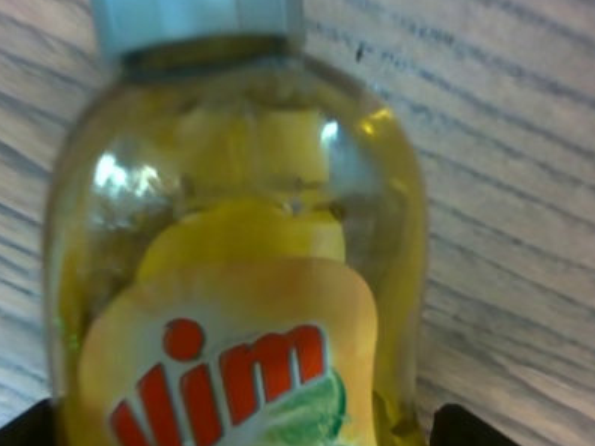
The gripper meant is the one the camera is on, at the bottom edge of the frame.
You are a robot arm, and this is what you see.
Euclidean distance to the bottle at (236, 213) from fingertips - 0.045 m
